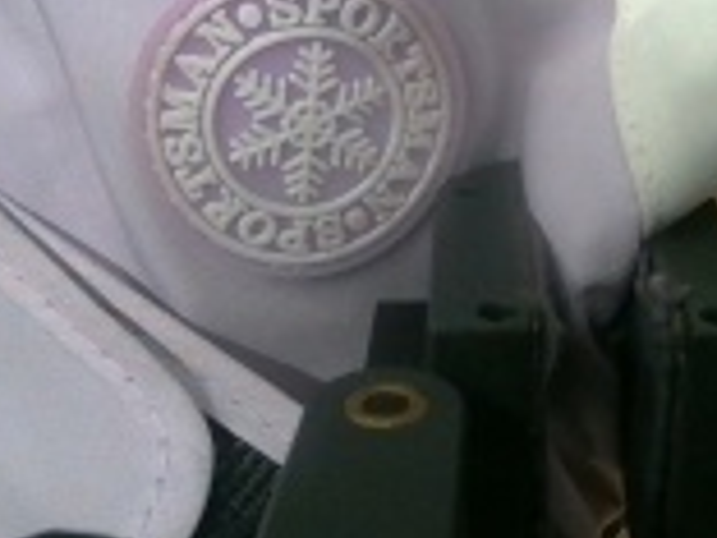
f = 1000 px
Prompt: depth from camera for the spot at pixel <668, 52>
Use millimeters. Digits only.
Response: 83

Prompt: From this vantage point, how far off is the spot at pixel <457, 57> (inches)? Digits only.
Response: 3.4

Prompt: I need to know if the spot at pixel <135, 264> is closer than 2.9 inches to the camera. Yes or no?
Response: No.

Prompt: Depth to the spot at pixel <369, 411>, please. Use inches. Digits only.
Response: 2.8

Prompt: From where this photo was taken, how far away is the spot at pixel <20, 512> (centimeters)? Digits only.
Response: 8.3

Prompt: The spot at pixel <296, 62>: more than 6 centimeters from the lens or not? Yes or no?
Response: Yes.

